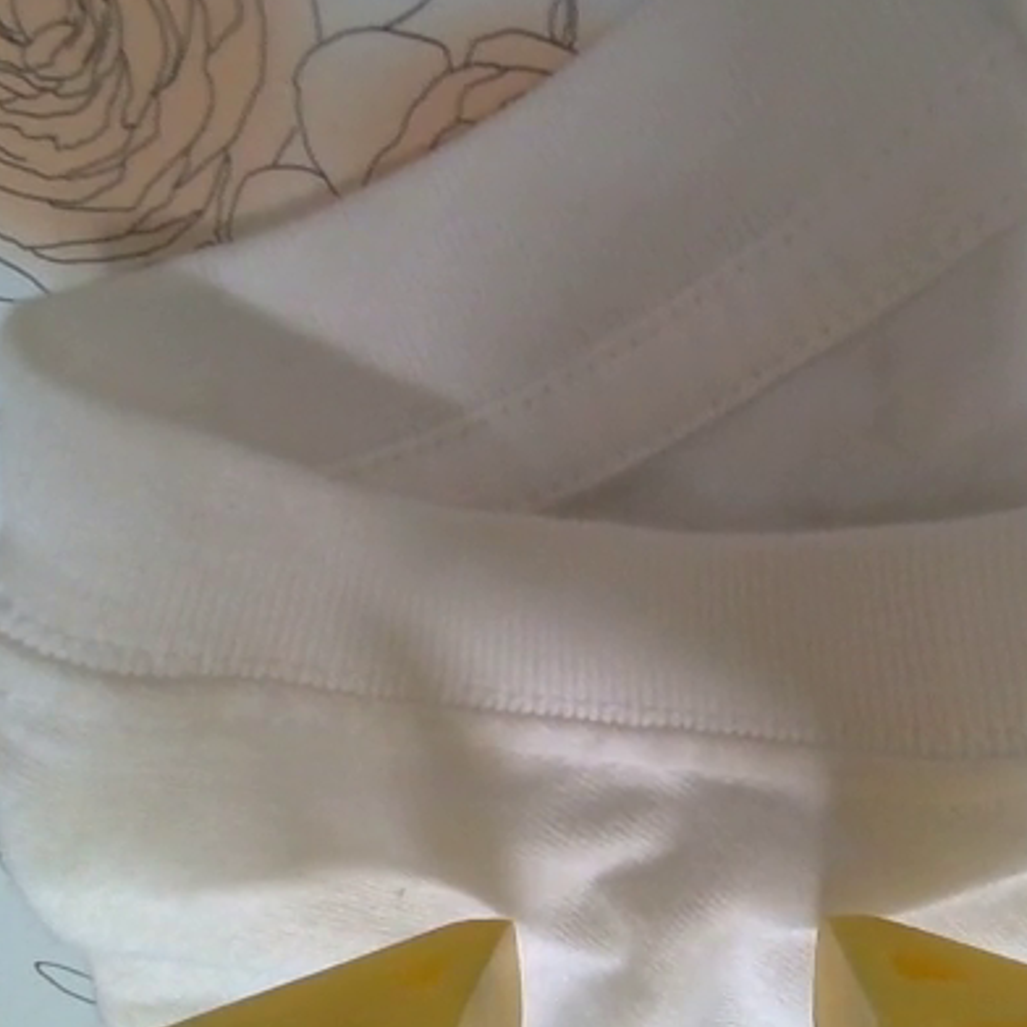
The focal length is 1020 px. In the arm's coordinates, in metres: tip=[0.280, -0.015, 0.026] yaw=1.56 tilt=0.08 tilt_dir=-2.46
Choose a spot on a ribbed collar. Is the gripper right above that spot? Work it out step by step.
Ribbed collar: pixel (669, 624)
Going straight down, the gripper lands at: (675, 876)
Offset right in the image: about 0.000 m
Offset up in the image: about 0.027 m
Image right, in the arm's axes = (cos(yaw), sin(yaw)) = (cos(1.56), sin(1.56)) = (0.011, 1.000)
Image up, in the arm's axes = (-sin(yaw), cos(yaw)) = (-1.000, 0.011)
Move = offset right * image right + offset up * image up = 0.000 * (0.011, 1.000) + 0.027 * (-1.000, 0.011) = (-0.027, 0.000) m
Goal = tip + move = (0.280, -0.015) + (-0.027, 0.000) = (0.253, -0.015) m
Distance to move = sqrt((-0.027)^2 + 0.000^2) = 0.027 m
Lined up (within 0.02 m)? 0.027 >= 0.02, so no
